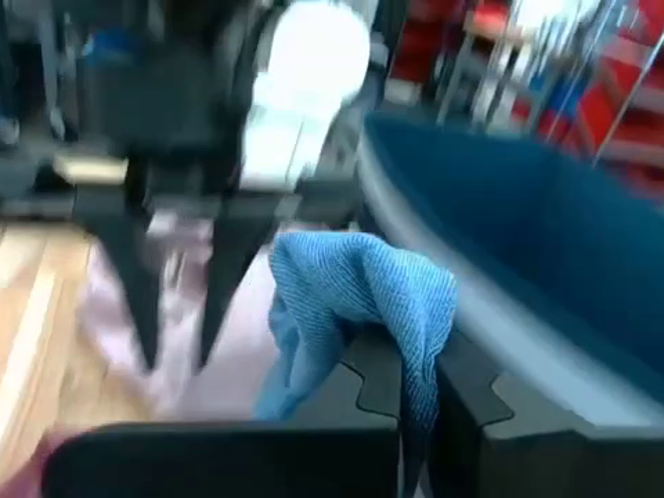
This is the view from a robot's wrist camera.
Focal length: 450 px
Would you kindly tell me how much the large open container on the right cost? I'm sorry, but the photo doesn't show what the container cost, so I can't tell.
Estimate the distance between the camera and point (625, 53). 2523 mm
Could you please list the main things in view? In view are a piece of cloth held by a dark gripper, another dark gripper-like device, some pink fabric, a wooden surface, a large open container and blurry shelving or racks in the background.
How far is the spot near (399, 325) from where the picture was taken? 85 mm
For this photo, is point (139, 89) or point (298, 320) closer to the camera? Point (298, 320)
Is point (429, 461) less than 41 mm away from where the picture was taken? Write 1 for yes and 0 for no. 0
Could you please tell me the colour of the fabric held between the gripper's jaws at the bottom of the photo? The fabric held in the gripper is light blue.
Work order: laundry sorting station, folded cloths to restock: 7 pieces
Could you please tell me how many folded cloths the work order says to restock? 7 pieces
